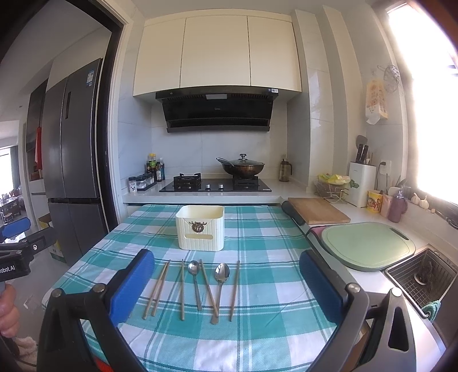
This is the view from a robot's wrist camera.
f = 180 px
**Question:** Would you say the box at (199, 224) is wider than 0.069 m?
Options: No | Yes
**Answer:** Yes

